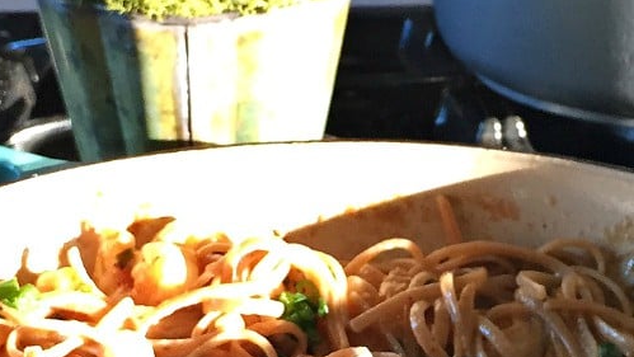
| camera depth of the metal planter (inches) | 27.2 |
